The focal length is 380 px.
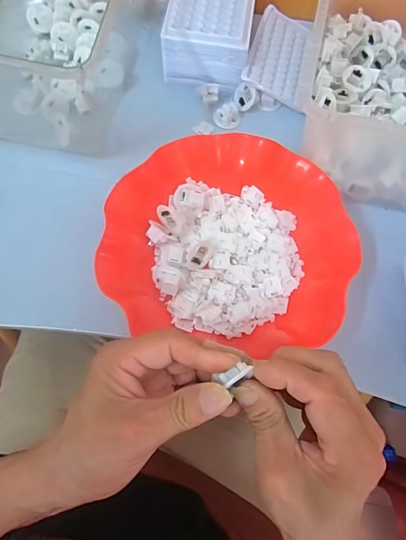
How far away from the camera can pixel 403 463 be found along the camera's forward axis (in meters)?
0.875

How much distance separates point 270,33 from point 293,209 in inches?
9.52

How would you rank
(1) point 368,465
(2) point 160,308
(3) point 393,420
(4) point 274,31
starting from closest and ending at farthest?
(1) point 368,465
(2) point 160,308
(4) point 274,31
(3) point 393,420

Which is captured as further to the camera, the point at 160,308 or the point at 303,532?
the point at 160,308

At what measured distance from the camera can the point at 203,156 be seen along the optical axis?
1.233ft

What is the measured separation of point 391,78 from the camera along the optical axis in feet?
1.442

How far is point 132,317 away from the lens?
12.94 inches

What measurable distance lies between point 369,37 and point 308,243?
287 millimetres

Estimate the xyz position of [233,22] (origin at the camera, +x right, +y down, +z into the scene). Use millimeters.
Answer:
(35, -273, 415)

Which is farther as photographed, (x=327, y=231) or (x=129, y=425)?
(x=327, y=231)

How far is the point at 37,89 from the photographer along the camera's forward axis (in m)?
0.436

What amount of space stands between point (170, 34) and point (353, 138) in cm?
22.8

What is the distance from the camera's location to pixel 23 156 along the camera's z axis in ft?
1.420

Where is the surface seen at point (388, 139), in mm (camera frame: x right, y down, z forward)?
(190, -133, 378)

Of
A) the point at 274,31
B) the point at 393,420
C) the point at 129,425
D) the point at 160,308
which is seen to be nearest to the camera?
the point at 129,425

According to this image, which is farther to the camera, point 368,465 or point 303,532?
point 303,532

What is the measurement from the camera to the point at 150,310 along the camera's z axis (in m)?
0.348

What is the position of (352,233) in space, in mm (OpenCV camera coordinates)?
(135, -33, 335)

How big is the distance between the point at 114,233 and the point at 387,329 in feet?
0.921

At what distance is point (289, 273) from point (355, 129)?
0.516 ft

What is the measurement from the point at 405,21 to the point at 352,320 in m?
0.412

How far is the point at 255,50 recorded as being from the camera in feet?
1.459

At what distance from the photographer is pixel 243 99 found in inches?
17.95
